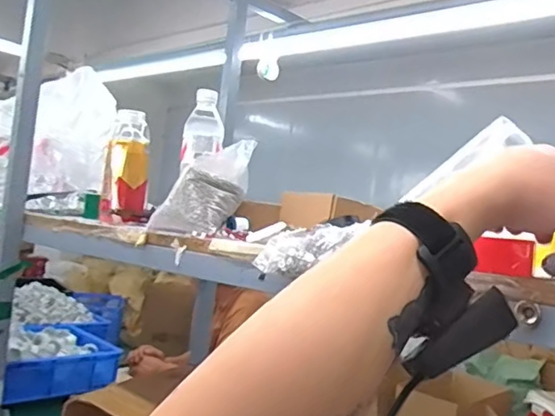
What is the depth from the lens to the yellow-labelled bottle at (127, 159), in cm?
91.4
